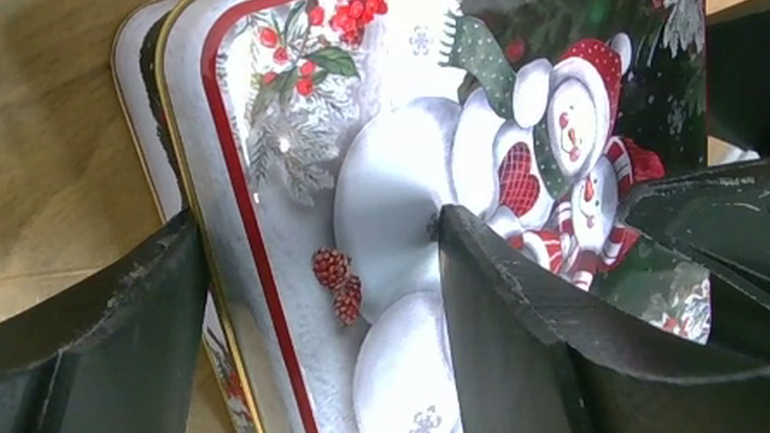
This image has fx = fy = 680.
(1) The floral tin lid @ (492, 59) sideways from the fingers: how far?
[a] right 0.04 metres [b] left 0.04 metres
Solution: a
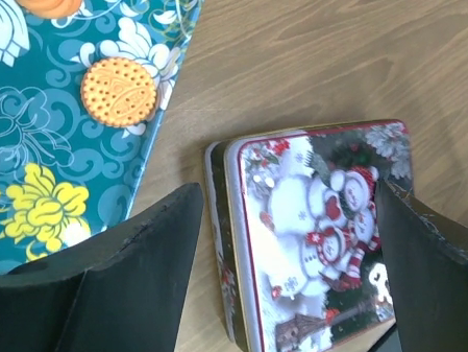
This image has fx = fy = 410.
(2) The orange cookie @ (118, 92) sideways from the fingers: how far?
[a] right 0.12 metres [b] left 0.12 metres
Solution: b
